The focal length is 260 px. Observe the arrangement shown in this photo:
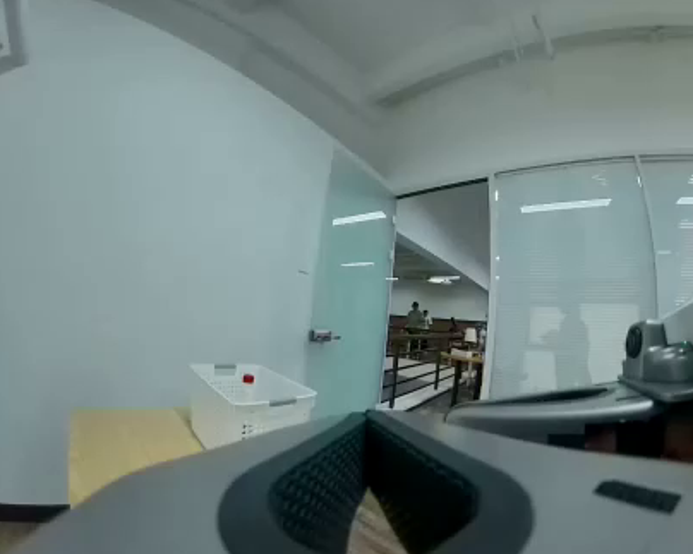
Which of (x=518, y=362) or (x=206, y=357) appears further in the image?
(x=518, y=362)

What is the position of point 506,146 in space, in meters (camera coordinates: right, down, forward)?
(1.268, -1.065, 1.746)

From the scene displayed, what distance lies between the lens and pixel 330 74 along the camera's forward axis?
1.983m

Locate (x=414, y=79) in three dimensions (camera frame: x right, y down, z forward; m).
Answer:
(0.589, -1.811, 2.003)

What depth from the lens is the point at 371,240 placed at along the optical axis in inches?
83.02

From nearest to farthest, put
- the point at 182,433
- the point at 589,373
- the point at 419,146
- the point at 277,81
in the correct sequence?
the point at 182,433, the point at 589,373, the point at 277,81, the point at 419,146

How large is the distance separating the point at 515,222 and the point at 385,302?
4.005 feet

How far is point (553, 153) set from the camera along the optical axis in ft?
4.926

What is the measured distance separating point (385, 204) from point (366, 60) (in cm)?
143.4

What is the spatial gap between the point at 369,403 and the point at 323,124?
2.429 meters

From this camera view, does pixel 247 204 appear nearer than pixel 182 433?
No

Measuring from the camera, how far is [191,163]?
1.149 metres

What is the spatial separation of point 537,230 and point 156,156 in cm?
230.4

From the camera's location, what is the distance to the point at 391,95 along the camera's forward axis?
2.403 meters

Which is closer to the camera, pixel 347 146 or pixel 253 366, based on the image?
pixel 253 366

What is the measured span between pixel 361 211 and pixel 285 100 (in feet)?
3.464

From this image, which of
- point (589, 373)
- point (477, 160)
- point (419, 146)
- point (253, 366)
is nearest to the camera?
point (253, 366)

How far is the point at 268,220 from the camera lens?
1.491 meters

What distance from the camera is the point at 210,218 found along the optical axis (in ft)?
4.060

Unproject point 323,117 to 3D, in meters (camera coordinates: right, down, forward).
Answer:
(-0.216, -1.401, 2.086)

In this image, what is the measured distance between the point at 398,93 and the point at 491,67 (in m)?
0.961

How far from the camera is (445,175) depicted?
6.830 ft

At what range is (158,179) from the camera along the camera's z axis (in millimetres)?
1041
